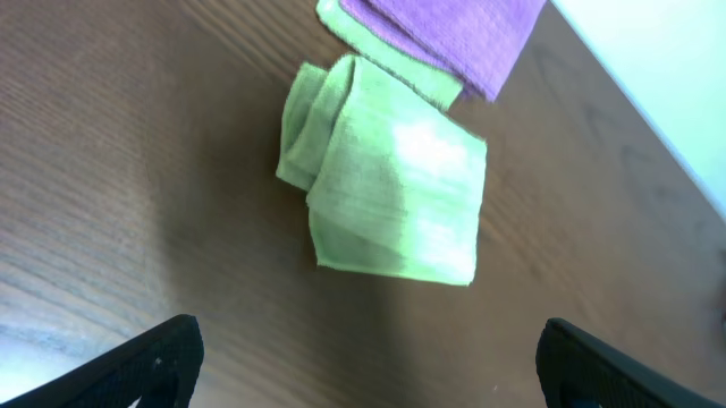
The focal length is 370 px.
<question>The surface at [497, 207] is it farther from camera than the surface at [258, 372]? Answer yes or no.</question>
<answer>yes</answer>
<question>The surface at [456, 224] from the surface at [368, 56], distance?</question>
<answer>about 0.148 m</answer>
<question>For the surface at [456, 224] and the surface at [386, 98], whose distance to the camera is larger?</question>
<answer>the surface at [456, 224]</answer>
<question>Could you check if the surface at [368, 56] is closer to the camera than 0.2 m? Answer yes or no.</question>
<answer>no</answer>
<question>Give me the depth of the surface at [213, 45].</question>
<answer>about 0.236 m</answer>
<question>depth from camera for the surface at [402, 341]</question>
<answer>about 0.277 m</answer>
